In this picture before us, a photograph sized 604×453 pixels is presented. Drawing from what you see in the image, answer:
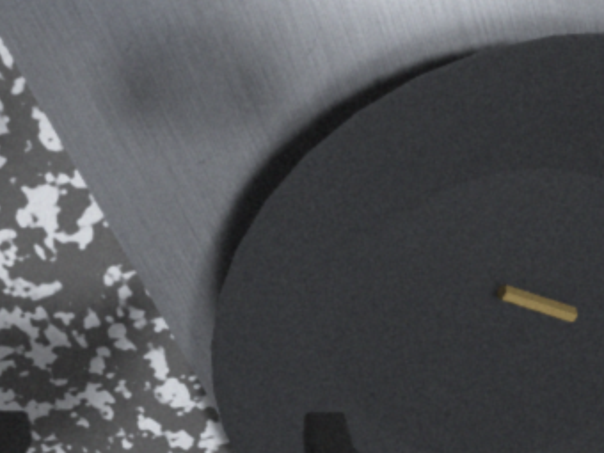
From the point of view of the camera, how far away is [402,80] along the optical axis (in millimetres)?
238

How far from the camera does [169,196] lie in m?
0.244

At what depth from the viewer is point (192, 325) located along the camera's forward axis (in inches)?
10.71

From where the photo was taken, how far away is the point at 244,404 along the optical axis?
268mm

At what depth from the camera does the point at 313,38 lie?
0.226 m

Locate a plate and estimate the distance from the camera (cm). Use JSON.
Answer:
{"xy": [491, 384], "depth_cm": 30.1}

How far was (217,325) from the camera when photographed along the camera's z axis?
0.804 ft

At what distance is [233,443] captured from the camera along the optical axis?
272mm
